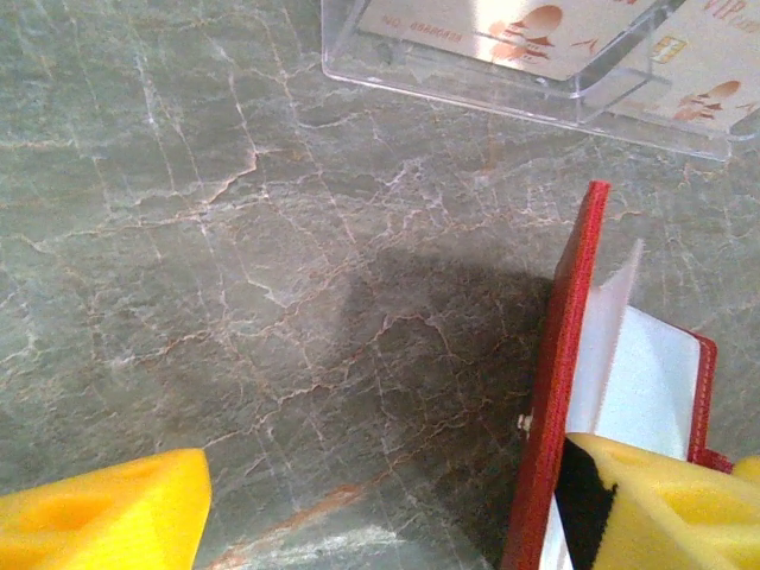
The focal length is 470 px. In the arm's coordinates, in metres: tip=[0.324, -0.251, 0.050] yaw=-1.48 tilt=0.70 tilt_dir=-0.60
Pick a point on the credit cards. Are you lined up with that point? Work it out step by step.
Credit cards: pixel (511, 26)
Where the gripper would land if lowered vertically: (316, 422)
Gap right in the picture ~ 0.056 m
Gap up in the picture ~ 0.116 m
Picture right, in the arm's axes = (cos(yaw), sin(yaw)) = (cos(-1.48), sin(-1.48)) = (0.091, -0.996)
Picture up, in the arm's axes = (-sin(yaw), cos(yaw)) = (0.996, 0.091)
Move = gap right * picture right + gap up * picture up = 0.056 * (0.091, -0.996) + 0.116 * (0.996, 0.091) = (0.121, -0.045) m
Goal = tip + move = (0.324, -0.251) + (0.121, -0.045) = (0.445, -0.296) m
Length of the move = sqrt(0.121**2 + (-0.045)**2) = 0.129 m
Lined up (within 0.02 m)? 0.129 >= 0.02, so no
